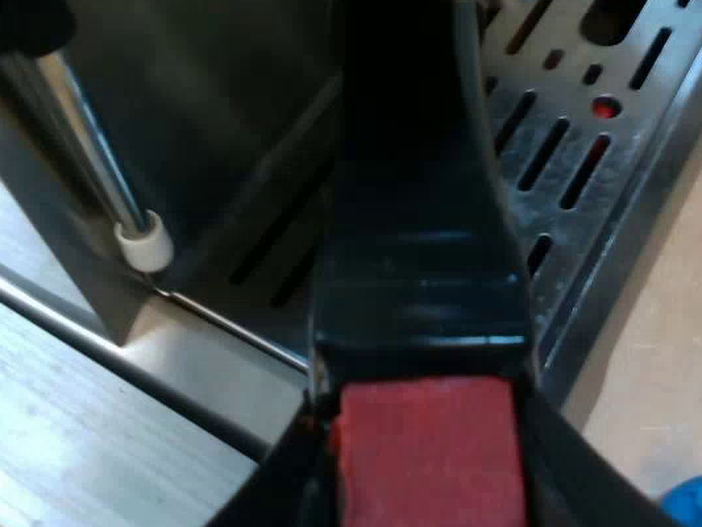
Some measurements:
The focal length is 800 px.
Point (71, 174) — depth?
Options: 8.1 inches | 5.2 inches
8.1 inches
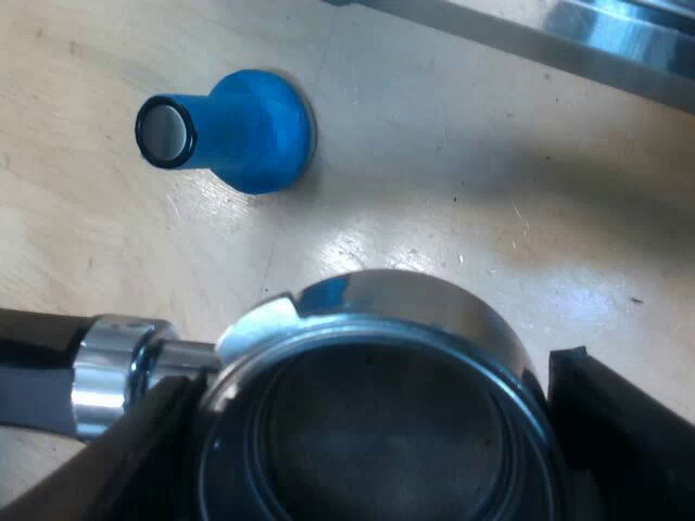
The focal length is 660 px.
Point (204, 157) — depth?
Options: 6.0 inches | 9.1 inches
9.1 inches
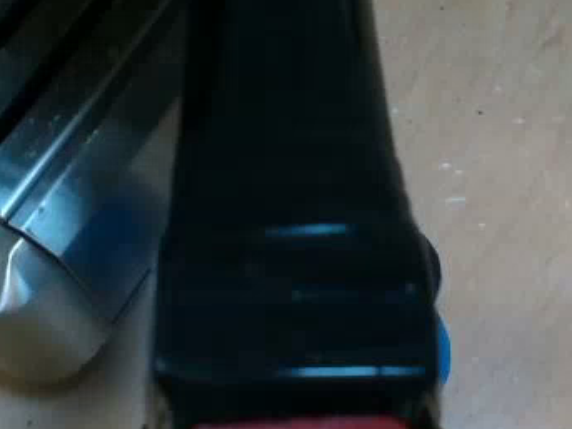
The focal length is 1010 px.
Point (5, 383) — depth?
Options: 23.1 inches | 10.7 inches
10.7 inches
